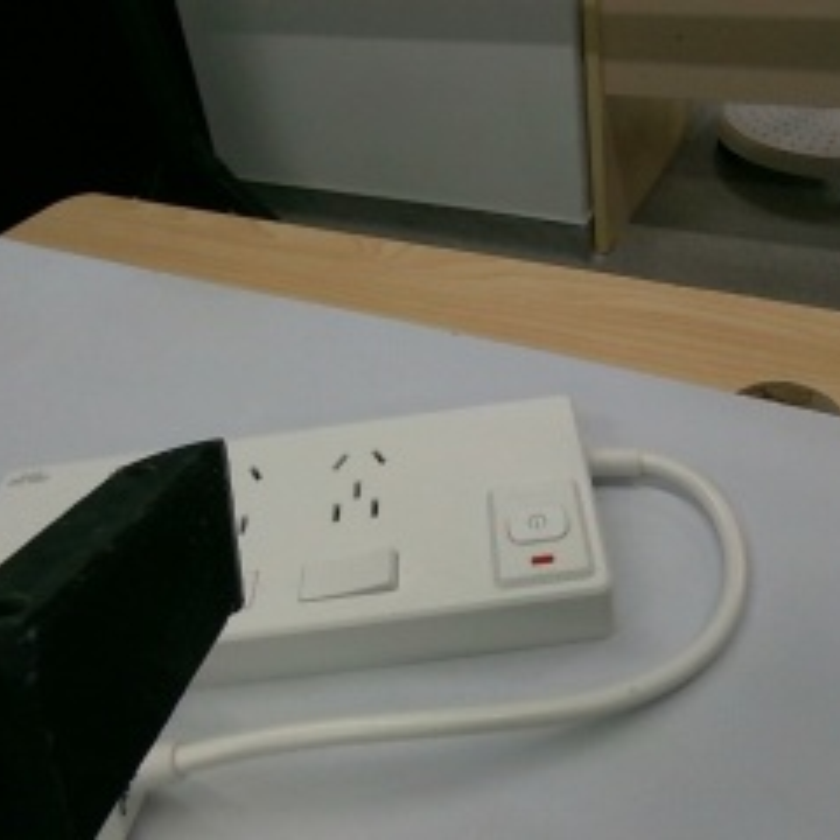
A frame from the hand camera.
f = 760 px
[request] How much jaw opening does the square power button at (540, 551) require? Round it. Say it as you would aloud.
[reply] Three centimetres
